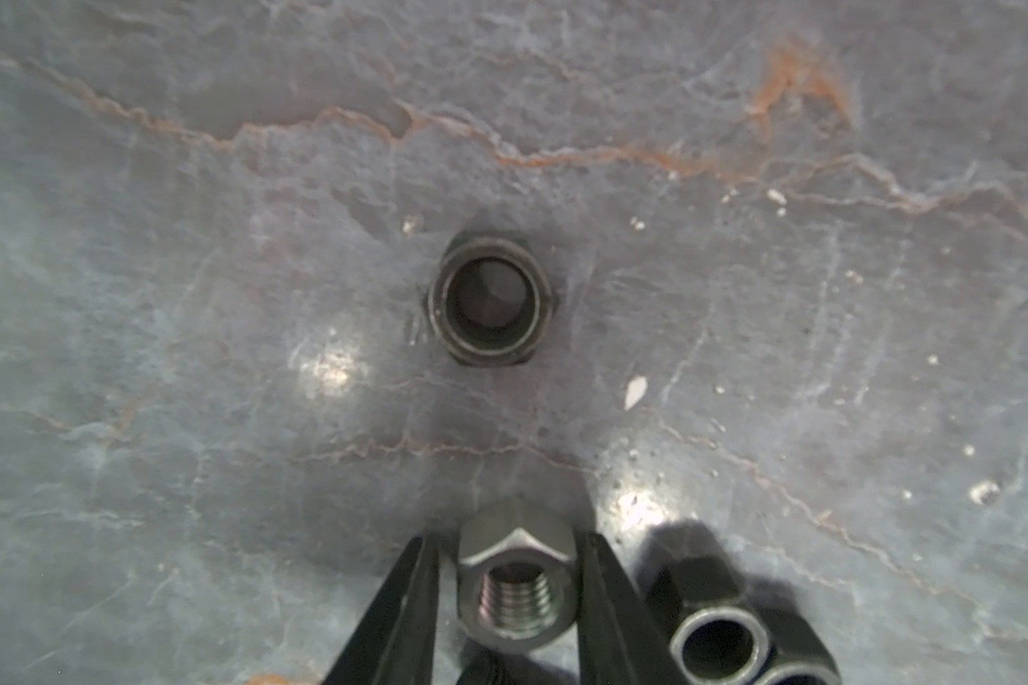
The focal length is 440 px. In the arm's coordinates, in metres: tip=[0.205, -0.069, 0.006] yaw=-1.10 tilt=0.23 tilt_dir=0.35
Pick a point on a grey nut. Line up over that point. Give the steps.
Grey nut: at (516, 589)
Spot straight below the gripper: (499, 565)
Gap right in the picture ~ 0.004 m
Gap up in the picture ~ -0.005 m
Picture right, in the arm's axes = (cos(yaw), sin(yaw)) = (cos(-1.10), sin(-1.10)) = (0.454, -0.891)
Picture up, in the arm's axes = (-sin(yaw), cos(yaw)) = (0.891, 0.454)
Move = gap right * picture right + gap up * picture up = 0.004 * (0.454, -0.891) + (-0.005) * (0.891, 0.454) = (-0.003, -0.006) m
Goal = tip + move = (0.205, -0.069) + (-0.003, -0.006) = (0.202, -0.075) m
Length of the move = sqrt((-0.003)**2 + (-0.006)**2) = 0.007 m
Lined up before moving (within 0.02 m)? 0.007 < 0.02, so yes
